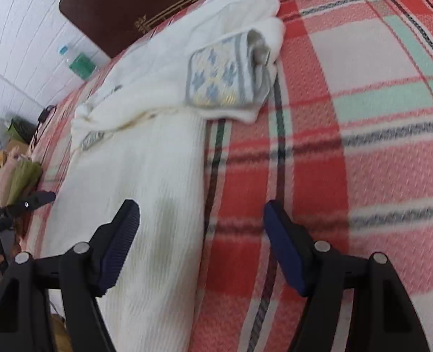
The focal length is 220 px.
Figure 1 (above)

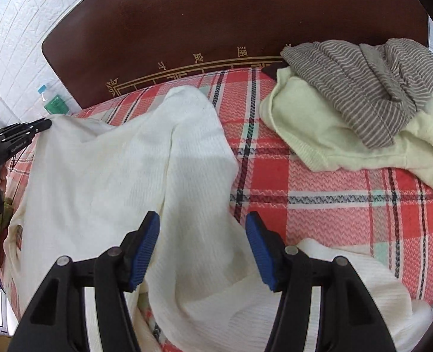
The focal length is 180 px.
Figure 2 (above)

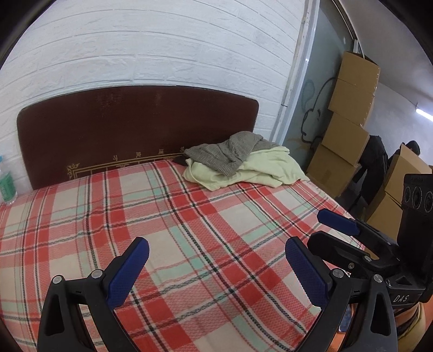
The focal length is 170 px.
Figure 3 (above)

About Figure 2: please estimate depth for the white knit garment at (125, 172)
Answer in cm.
18.1 centimetres or so.
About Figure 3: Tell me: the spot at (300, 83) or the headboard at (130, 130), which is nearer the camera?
The headboard at (130, 130) is closer to the camera.
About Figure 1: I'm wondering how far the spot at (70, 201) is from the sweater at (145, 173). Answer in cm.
Close to 16.1 centimetres.
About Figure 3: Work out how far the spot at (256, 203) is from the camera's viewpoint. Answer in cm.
I'd estimate 43.0 centimetres.
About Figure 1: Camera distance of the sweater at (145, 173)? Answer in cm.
About 18.3 centimetres from the camera.
